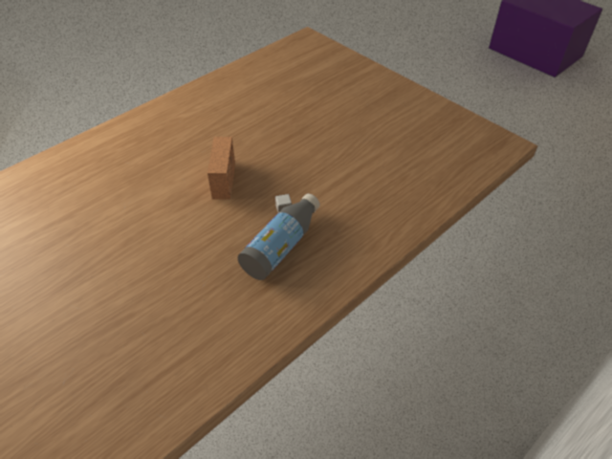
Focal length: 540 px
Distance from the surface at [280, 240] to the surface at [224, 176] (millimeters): 163
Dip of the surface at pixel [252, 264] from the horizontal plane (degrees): 89
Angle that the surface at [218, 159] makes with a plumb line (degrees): 90
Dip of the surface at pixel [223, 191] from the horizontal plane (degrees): 90
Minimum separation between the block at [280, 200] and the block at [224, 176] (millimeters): 79
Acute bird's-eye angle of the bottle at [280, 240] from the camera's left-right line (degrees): 56
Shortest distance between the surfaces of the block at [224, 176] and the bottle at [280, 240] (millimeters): 106
